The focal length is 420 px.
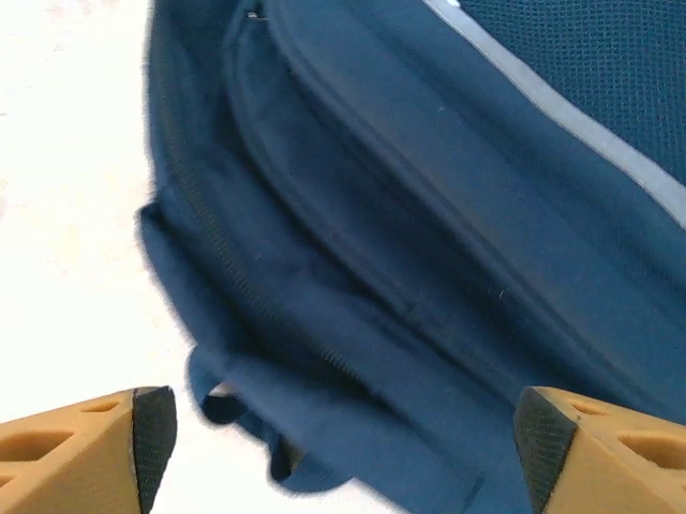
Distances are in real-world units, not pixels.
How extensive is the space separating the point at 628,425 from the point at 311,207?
10.0cm

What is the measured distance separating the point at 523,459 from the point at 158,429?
0.08 metres

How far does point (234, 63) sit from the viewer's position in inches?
5.90

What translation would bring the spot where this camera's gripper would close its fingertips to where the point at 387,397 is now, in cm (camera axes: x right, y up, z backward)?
(1.2, -0.8, -3.5)

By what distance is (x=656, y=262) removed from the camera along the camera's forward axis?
11.7cm

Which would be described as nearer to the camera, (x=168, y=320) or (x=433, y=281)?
(x=433, y=281)

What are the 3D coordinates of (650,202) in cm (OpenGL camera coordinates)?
(8.5, 1.5, -11.5)

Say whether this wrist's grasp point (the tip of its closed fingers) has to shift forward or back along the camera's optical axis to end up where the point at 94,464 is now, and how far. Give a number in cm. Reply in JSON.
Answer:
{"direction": "back", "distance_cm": 2.7}

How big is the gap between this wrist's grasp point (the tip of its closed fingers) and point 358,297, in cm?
4.7

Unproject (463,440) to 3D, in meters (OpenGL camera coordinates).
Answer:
(0.036, -0.057, -0.127)

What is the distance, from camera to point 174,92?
0.465ft

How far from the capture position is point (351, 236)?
0.14 m

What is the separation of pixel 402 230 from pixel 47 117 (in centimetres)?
19.6

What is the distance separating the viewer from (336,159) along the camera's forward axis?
0.481 ft

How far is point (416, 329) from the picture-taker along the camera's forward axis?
131mm

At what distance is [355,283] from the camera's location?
0.14 metres

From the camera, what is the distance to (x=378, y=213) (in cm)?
14.2

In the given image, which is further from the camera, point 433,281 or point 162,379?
point 162,379

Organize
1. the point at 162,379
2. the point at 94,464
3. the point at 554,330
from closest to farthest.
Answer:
the point at 94,464, the point at 554,330, the point at 162,379

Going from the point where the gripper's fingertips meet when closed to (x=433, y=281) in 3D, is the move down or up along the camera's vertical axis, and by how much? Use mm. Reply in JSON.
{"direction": "up", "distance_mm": 28}

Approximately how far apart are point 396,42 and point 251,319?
3.97 inches

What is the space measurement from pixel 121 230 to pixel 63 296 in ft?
0.14

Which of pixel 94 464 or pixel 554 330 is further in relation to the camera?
pixel 554 330

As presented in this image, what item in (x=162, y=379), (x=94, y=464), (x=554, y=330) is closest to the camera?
(x=94, y=464)

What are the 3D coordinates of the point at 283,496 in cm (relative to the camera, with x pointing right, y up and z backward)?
(-2.6, -10.3, -17.8)

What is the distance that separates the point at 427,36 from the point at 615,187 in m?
0.07

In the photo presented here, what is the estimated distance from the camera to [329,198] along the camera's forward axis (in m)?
0.14
